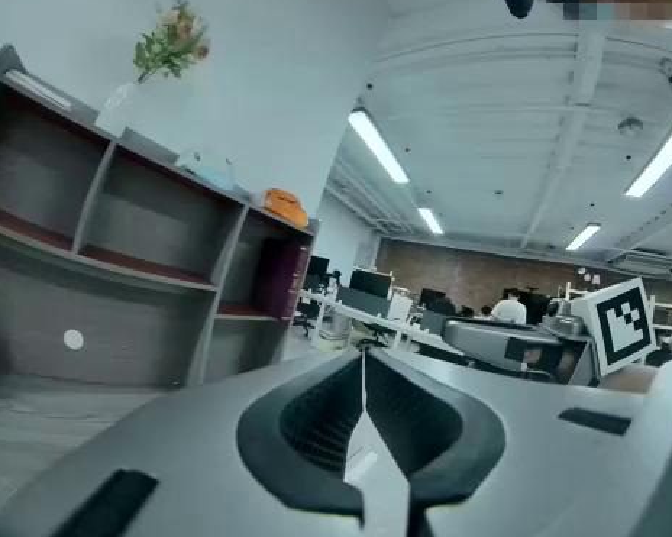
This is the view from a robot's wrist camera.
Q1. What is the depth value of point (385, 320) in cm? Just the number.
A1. 265.3

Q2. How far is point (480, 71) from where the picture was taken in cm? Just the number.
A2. 107.4

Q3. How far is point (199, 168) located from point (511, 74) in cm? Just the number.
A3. 214.4

